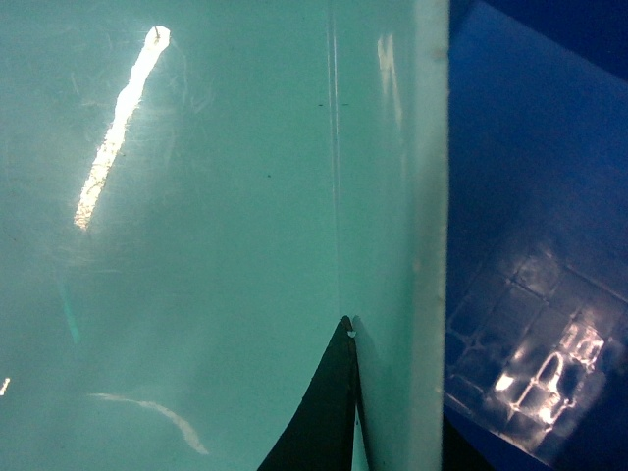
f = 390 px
What depth does the camera see point (125, 392) at? (Unit: cm) Approximately 14.8 centimetres
Quick check: how far is point (69, 212) from point (115, 189)? (Unit: cm) Approximately 2.0 centimetres
Point (154, 256) and point (187, 183): distance? (Unit: cm) Approximately 2.9 centimetres
Compute the depth of point (187, 183) in camera coordinates. (Unit: cm) Approximately 13.9 centimetres
How far away does point (301, 293) sit from the point where this was shot? (Unit: cm) Approximately 14.1 centimetres
